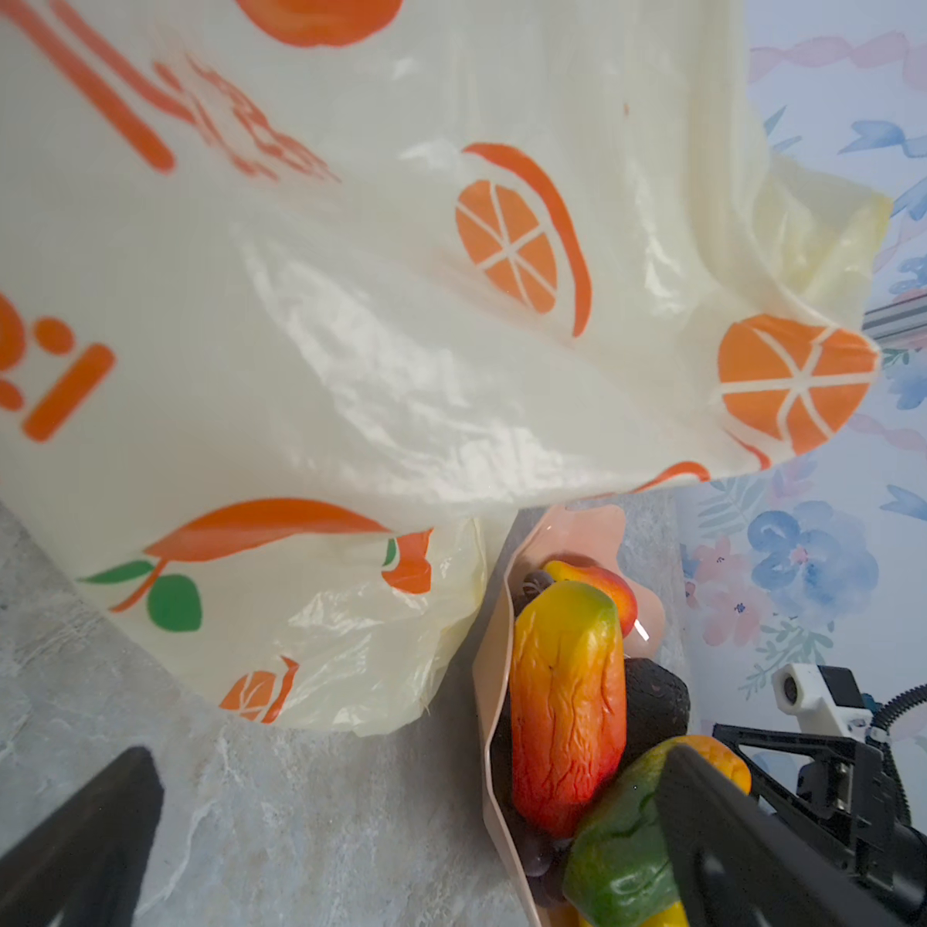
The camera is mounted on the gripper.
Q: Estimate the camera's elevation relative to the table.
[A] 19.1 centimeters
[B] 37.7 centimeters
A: A
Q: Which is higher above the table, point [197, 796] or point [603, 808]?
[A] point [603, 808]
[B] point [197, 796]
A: A
